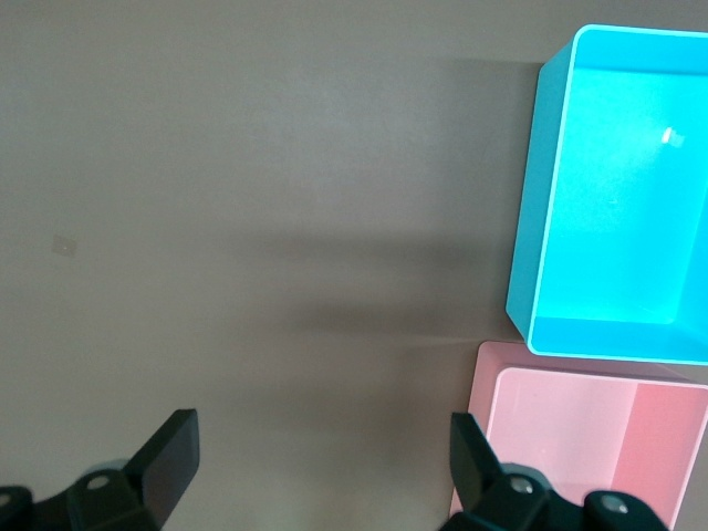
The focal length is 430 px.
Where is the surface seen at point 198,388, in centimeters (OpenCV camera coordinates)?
(-21.3, 16.4, 57.3)

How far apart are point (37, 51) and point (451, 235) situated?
521 mm

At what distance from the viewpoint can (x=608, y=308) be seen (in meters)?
0.54

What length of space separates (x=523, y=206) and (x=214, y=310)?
402mm

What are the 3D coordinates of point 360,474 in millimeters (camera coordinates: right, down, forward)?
(5, 292, 602)

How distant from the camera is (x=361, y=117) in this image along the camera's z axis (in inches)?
19.44

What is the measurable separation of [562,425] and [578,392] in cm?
5.2

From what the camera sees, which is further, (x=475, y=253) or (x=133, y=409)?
(x=133, y=409)

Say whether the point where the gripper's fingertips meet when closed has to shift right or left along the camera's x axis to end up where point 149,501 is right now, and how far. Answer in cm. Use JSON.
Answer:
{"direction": "left", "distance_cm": 4.5}

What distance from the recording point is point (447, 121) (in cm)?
49.4

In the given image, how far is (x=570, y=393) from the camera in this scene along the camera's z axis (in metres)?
0.57

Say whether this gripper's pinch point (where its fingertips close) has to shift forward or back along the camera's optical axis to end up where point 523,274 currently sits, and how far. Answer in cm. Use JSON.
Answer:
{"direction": "forward", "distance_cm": 31.7}

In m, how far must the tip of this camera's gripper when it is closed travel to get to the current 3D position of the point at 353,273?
0.38

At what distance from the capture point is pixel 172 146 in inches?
19.77

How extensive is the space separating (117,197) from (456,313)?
0.44 metres

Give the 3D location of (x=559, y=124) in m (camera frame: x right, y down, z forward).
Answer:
(0.194, -0.137, 0.407)

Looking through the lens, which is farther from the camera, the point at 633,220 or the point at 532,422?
the point at 532,422

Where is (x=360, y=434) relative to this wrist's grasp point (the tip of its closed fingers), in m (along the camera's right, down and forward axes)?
(0.015, 0.170, 0.424)

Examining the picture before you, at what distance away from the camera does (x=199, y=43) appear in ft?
1.56

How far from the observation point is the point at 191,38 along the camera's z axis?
0.48 meters

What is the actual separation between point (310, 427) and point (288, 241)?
0.849 ft

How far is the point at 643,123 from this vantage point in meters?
0.49

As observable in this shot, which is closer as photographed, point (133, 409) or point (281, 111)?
point (281, 111)

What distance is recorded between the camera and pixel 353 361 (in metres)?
0.56

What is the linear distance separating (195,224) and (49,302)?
22.3 cm
